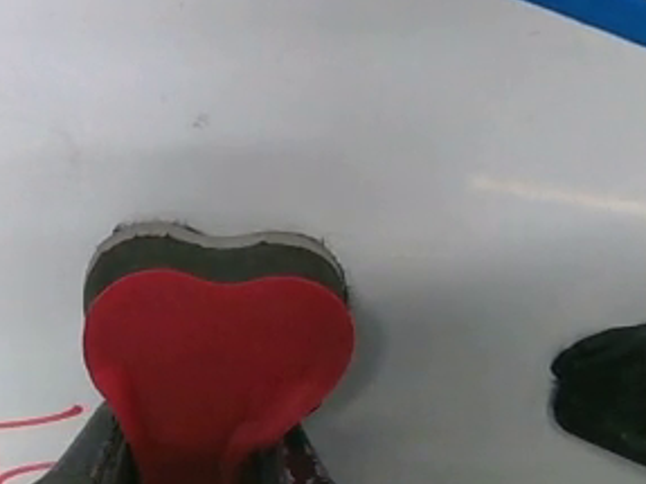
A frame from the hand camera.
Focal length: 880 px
Does point (334, 404) appear closer to the camera than point (275, 419) in this picture?
nope
Quick one: depth of point (530, 124) (mm)?
Roughly 126 mm.
What's the depth of point (34, 354) in this frame (mm)?
The depth is 146 mm.
How far is point (115, 257) from me, looking through this camera (mm)?
Roughly 122 mm from the viewpoint.
how far point (34, 354) from point (300, 79)
(Unit: mm)
Somewhere around 65 mm.
Camera-to-point (318, 75) range (mm)?
Around 124 mm.
Give the 3D distance separating point (334, 404) and point (275, 419). (Unit: mm)
Around 28 mm, point to point.
